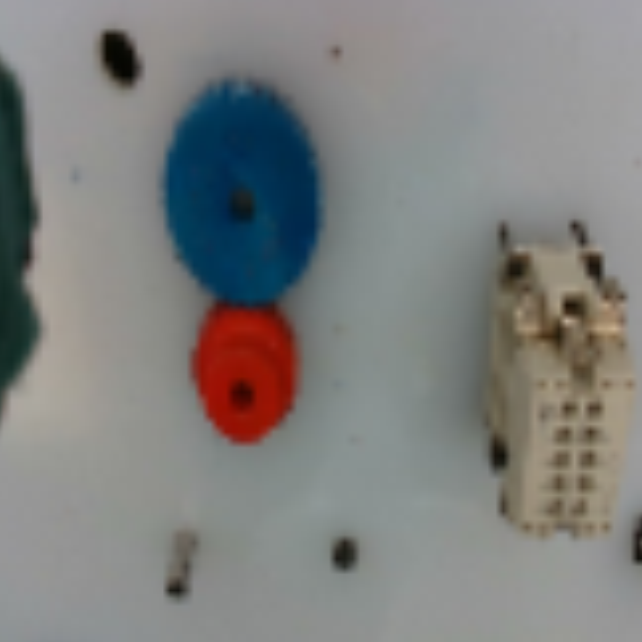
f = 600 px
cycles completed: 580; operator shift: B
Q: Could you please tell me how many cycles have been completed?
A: 580 cycles
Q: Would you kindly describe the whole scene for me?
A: A round blue piece and a smaller red piece sit touching each other on a pale grey surface, with a beige connector-like block with rows of holes to the right. A dark green shape is partly visible at the left edge. Several small dark spots or holes and a short metallic-looking peg are also in view.
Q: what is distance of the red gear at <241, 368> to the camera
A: 29.9 centimetres
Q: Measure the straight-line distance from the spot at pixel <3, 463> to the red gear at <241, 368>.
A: 21.1 centimetres
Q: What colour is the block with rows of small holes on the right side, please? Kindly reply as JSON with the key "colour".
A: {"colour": "beige"}
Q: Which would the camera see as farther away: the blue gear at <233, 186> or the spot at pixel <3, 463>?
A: the spot at pixel <3, 463>
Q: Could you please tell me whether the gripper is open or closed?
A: I can't tell whether the gripper is open or closed, because its jaws can't be clearly made out in this photo.
